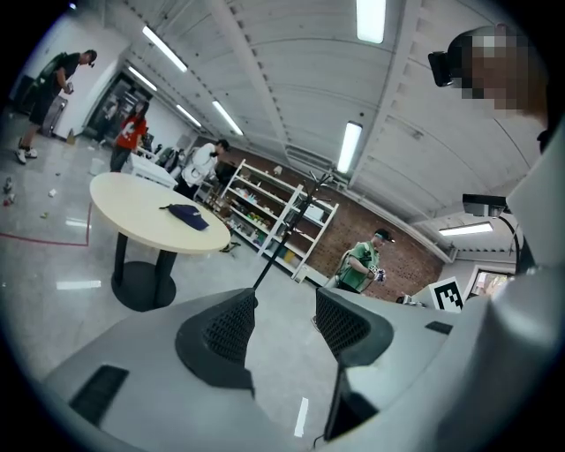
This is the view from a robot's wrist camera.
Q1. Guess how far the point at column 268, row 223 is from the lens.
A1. 11.7 feet

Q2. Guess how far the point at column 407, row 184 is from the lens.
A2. 6.4 feet

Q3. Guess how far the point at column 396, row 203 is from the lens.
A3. 9.0 feet

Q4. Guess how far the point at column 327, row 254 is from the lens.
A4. 11.1 feet

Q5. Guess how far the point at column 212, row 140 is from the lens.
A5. 15.0 feet

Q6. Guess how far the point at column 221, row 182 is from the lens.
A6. 13.6 feet

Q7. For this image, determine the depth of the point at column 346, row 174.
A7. 10.1 feet

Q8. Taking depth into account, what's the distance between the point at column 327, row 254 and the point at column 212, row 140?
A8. 19.8 feet

